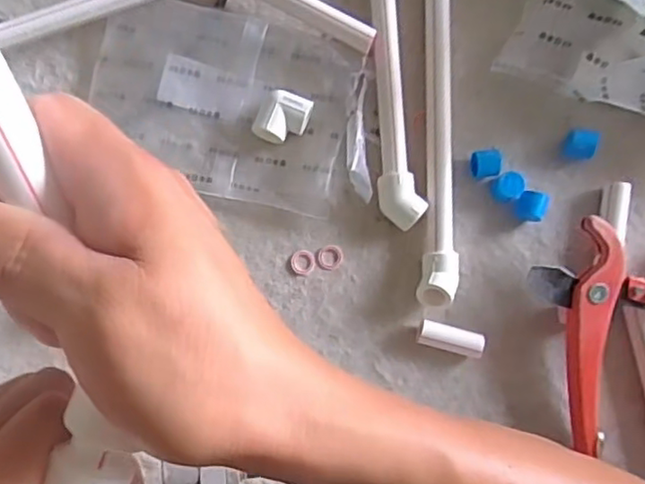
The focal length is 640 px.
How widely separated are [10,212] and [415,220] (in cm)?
40.3

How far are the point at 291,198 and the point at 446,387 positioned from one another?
21.2cm

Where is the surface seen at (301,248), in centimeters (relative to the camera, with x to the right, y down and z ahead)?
(-2.0, 0.8, 56.0)

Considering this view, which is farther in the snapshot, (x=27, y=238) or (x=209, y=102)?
(x=209, y=102)

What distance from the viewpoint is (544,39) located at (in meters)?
0.565

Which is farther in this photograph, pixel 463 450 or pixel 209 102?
pixel 209 102

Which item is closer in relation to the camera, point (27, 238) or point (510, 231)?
point (27, 238)

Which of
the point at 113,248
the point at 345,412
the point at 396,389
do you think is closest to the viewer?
the point at 113,248

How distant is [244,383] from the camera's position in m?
0.176

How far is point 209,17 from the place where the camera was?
56.1 cm

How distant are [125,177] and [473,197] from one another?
43.1cm

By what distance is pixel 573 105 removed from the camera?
1.925 ft

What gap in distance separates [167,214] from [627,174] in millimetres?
505

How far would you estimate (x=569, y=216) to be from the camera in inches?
22.87

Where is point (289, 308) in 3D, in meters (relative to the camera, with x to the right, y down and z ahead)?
(-0.031, 0.060, 0.552)

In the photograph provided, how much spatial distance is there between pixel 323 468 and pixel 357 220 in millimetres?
386

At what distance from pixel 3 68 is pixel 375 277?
0.408 m

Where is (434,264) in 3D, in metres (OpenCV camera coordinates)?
(0.089, 0.021, 0.537)

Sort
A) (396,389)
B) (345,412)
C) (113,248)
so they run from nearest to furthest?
1. (113,248)
2. (345,412)
3. (396,389)

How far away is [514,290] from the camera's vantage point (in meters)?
0.567

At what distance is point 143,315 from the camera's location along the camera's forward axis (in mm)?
160

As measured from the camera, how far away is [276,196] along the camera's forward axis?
0.557m

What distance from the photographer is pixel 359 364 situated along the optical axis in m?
0.550
